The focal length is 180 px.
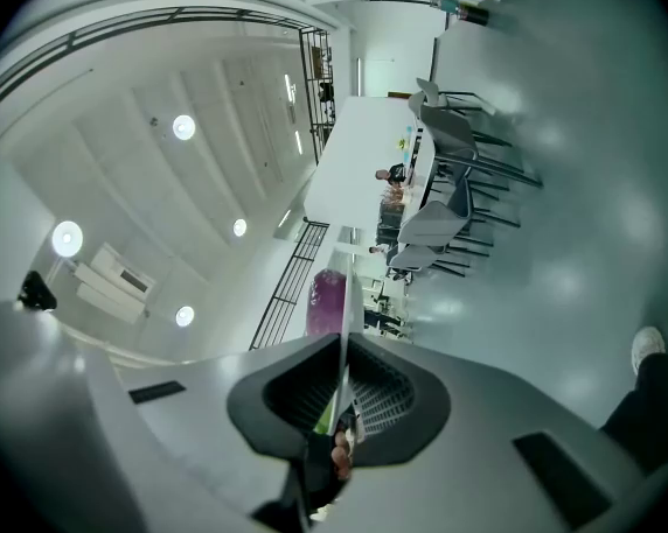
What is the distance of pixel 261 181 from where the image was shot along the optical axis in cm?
714.0

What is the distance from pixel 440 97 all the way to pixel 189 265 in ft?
23.978

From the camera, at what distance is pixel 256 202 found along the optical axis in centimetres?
746.9

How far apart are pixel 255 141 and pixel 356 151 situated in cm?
482.4

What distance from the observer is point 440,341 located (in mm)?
1981

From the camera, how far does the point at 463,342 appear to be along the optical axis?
1455 mm

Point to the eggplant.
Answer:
(326, 302)

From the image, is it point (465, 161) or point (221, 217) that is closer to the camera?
point (465, 161)

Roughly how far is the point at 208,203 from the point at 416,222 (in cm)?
661.4

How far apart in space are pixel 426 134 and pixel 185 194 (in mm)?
6195

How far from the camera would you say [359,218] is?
5941 mm

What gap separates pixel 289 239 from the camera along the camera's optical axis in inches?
266.34

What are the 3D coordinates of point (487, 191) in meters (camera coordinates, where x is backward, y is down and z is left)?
(-1.278, -0.709, -1.495)

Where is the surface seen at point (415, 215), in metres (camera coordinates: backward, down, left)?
(-1.012, -0.319, -0.509)

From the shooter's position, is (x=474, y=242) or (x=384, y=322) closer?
(x=474, y=242)

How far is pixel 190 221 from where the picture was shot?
469.5cm

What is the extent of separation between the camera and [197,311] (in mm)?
5389

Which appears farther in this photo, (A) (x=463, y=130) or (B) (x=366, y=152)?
(B) (x=366, y=152)
